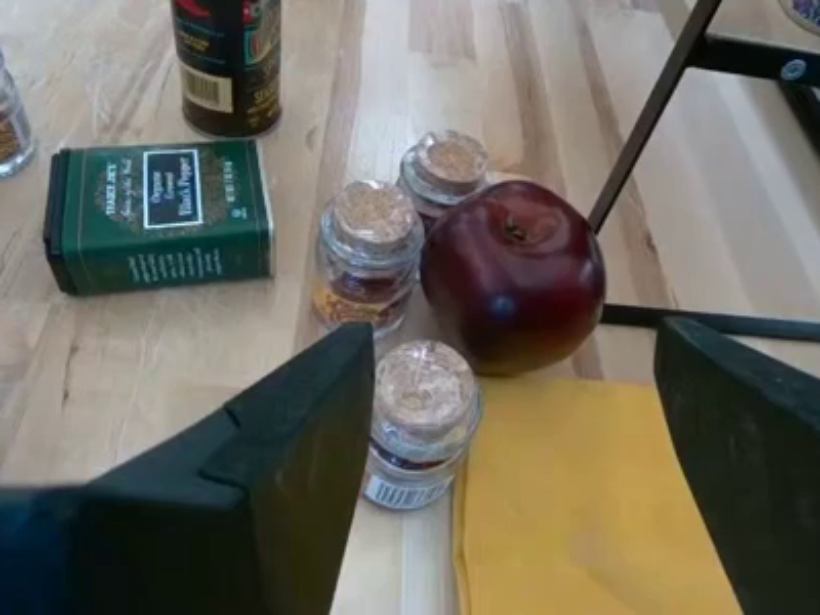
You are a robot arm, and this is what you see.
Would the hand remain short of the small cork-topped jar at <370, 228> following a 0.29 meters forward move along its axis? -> No
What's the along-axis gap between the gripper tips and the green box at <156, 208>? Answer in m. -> Approximately 0.149 meters
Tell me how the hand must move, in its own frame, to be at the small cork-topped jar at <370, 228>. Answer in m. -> 0.041 meters to the left, 0.023 meters down, 0.128 meters forward
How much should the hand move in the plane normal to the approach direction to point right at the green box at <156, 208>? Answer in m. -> 0.126 meters to the left, 0.022 meters down
